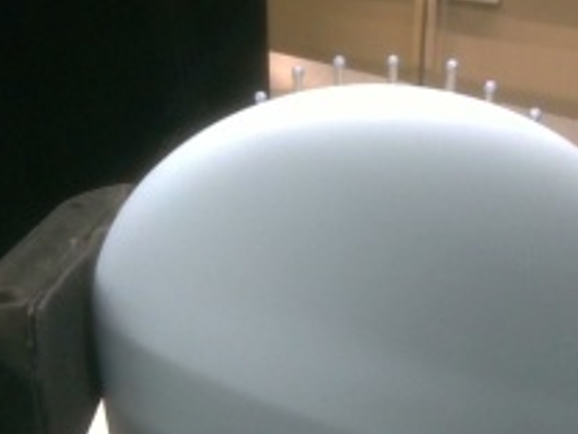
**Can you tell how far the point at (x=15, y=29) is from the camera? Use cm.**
116.1 centimeters

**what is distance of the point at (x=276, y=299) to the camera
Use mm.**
74 millimeters

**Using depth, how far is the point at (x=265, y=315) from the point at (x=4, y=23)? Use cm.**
125.2 centimeters

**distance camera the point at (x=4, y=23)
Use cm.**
113.7 centimeters

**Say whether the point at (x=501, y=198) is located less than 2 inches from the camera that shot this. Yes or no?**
no

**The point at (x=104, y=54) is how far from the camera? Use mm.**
1348 millimeters

